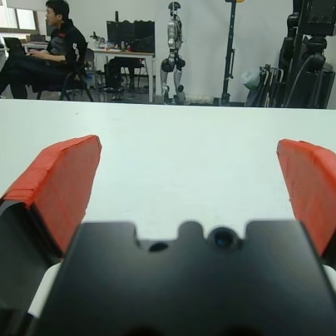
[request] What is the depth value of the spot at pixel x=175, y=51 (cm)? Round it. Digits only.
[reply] 310
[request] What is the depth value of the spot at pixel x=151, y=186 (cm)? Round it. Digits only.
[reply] 29
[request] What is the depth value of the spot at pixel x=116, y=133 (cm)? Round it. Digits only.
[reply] 47
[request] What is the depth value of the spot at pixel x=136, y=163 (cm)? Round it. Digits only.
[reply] 35
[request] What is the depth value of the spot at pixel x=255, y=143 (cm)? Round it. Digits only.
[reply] 42
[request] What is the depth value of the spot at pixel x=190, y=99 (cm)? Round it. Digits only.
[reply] 351
